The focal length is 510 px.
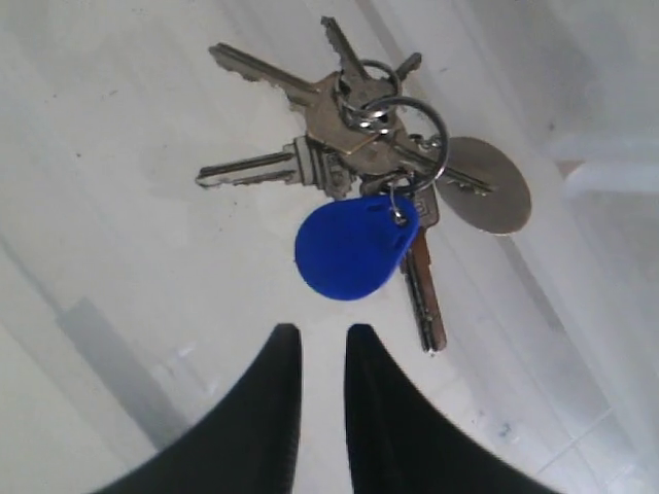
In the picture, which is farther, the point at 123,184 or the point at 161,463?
the point at 123,184

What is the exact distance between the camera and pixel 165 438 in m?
0.235

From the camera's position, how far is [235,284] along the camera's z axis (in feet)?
0.780

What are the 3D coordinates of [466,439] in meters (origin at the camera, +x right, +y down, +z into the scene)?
(0.020, 0.031, 0.075)

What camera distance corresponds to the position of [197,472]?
0.063m

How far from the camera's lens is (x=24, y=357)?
0.220 m

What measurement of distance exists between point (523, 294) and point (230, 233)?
15.8 centimetres

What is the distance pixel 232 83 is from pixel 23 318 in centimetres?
13.6

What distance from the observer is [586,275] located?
0.921 ft

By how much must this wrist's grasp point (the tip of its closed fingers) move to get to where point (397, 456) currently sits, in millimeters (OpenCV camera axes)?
(10, -1, -51)

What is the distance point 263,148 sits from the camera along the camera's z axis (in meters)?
0.236

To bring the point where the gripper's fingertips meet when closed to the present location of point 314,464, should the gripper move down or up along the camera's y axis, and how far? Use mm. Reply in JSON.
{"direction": "down", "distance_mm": 86}

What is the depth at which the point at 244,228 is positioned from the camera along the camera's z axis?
0.237 metres

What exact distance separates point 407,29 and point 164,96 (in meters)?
0.119

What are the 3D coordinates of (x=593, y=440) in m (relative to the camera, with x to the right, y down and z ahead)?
(0.150, 0.122, 0.289)

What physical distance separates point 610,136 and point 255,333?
8.47 inches

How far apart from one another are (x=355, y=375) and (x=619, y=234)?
244 mm

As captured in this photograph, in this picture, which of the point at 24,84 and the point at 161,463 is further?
the point at 24,84

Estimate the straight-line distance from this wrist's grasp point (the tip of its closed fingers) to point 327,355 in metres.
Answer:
0.134

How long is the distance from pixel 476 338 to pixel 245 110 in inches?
6.49

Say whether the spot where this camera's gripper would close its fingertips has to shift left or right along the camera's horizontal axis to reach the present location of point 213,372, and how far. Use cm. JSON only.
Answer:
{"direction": "left", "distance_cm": 5.3}

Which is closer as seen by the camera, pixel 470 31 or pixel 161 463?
pixel 161 463

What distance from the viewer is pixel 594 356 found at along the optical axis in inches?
11.23

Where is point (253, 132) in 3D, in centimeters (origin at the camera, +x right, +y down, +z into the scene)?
(-3.4, -4.3, 23.5)

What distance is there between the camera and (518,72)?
0.262 metres
